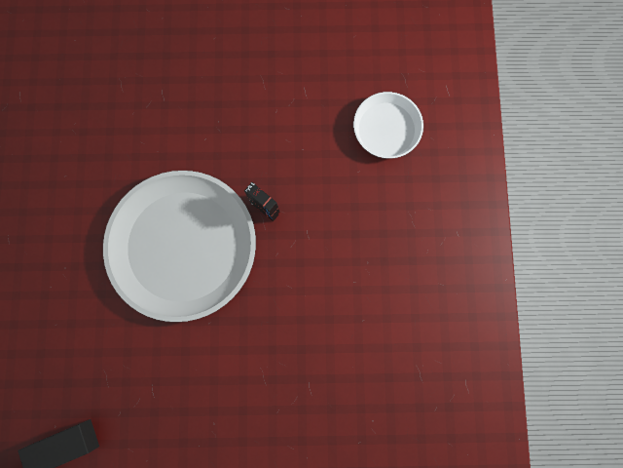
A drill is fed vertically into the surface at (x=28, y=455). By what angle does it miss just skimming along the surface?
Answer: 90 degrees
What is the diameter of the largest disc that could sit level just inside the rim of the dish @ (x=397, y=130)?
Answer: 7.0cm
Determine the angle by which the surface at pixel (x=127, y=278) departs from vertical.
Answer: 56 degrees
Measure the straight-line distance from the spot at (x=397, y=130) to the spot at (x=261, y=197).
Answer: 17.3cm
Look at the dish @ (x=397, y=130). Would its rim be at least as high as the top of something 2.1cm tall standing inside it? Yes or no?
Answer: no
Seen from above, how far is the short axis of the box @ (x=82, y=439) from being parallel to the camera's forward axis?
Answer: 23 degrees
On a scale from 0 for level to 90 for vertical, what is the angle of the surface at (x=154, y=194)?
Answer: 32 degrees
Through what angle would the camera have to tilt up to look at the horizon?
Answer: 81 degrees
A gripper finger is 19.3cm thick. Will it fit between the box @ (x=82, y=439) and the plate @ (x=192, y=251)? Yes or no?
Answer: no
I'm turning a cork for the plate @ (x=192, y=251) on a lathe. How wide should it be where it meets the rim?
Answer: 14.5cm
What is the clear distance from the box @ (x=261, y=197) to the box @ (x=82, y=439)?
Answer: 26.7cm
